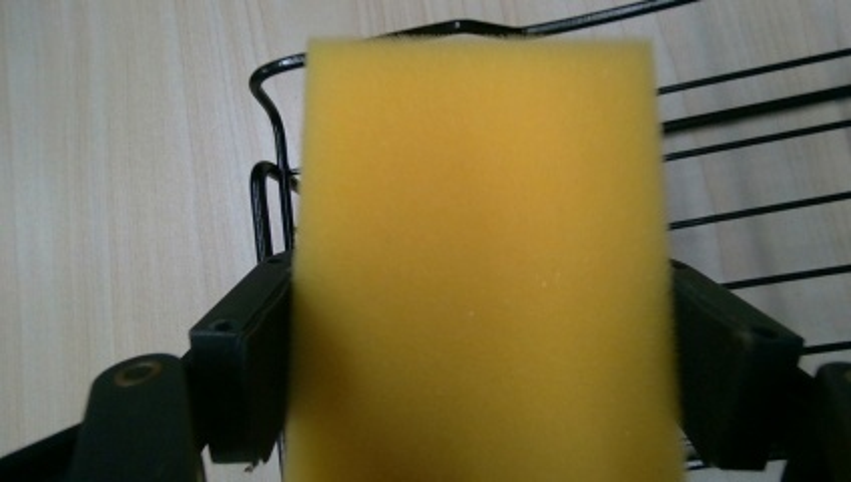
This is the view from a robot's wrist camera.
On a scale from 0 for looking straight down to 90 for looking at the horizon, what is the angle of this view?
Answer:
11 deg
